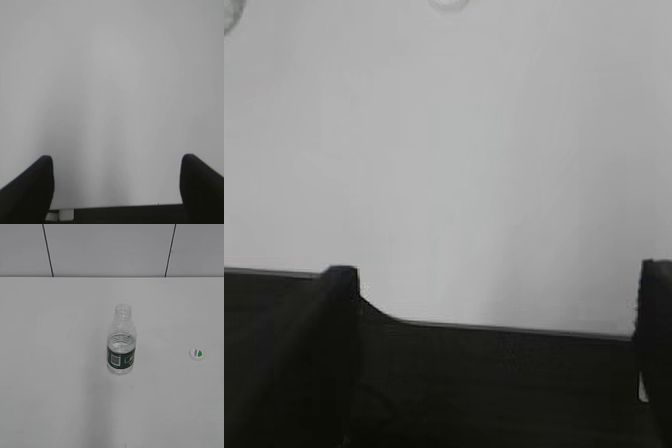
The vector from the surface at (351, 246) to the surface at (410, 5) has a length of 19 cm.
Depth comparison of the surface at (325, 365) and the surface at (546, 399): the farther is the surface at (546, 399).
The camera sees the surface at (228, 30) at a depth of 44 cm.
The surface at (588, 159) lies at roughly 37 cm from the camera.
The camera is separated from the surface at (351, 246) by 37 cm.
